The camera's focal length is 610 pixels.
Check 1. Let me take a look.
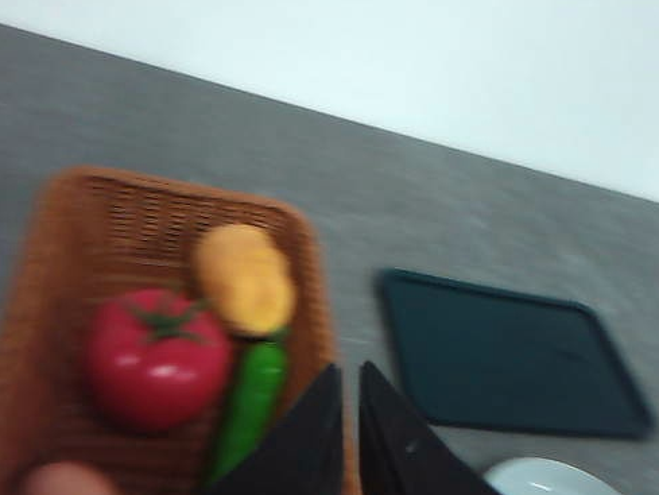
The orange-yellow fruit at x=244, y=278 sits 0.42 metres from the camera.
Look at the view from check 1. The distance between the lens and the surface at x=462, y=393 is 0.51 metres.
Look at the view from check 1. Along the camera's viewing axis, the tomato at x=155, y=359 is 0.34 metres out.
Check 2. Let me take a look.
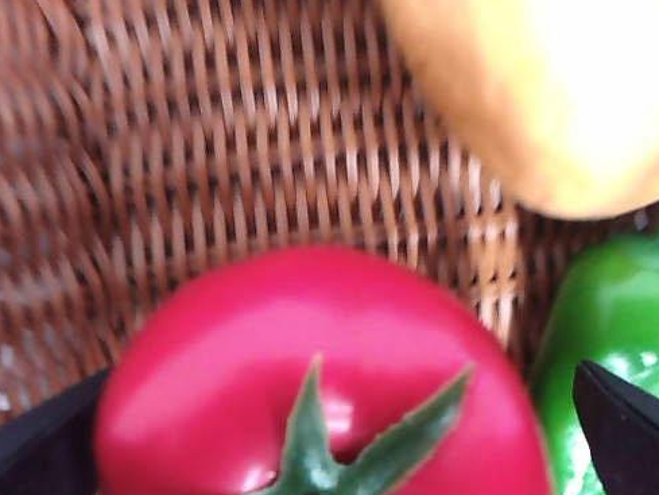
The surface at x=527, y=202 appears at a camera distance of 0.13 metres.
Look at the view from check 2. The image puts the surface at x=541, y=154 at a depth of 0.12 metres.
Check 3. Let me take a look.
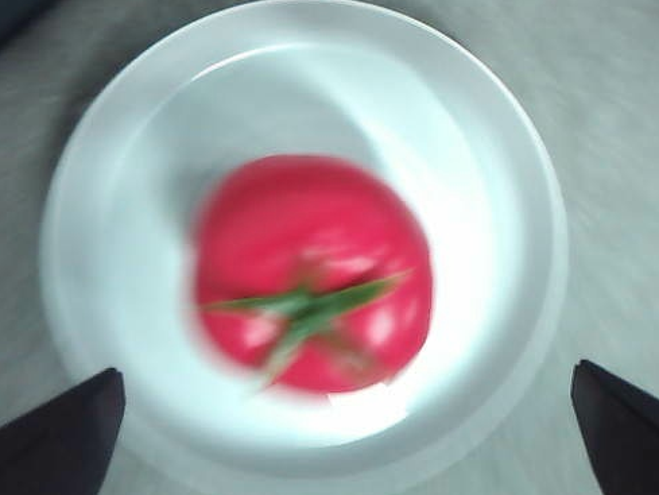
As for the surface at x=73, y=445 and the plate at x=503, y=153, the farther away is the plate at x=503, y=153.
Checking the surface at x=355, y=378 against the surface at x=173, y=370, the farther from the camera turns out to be the surface at x=173, y=370.
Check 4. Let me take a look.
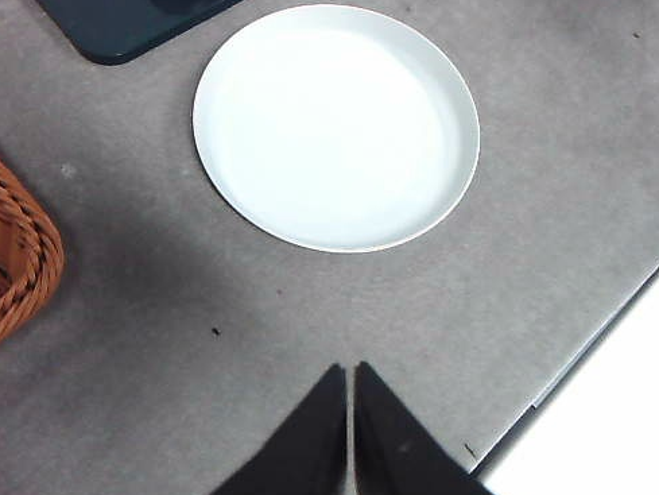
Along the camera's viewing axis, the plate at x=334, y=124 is 0.42 metres out.
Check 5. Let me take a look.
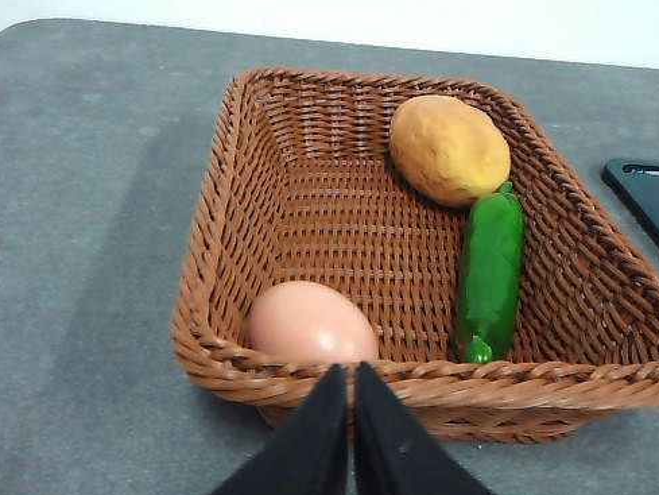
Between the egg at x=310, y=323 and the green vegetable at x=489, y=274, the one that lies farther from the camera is the green vegetable.
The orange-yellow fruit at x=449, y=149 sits 0.36 metres from the camera.
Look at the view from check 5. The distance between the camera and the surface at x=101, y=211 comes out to 0.38 metres.
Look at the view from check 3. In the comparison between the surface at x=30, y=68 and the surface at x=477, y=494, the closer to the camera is the surface at x=30, y=68.
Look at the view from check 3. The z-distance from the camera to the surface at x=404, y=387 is 0.25 metres.
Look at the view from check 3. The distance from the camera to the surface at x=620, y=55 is 0.24 metres.
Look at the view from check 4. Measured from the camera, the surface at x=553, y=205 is 0.41 metres away.
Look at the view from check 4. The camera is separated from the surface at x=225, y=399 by 0.35 metres.
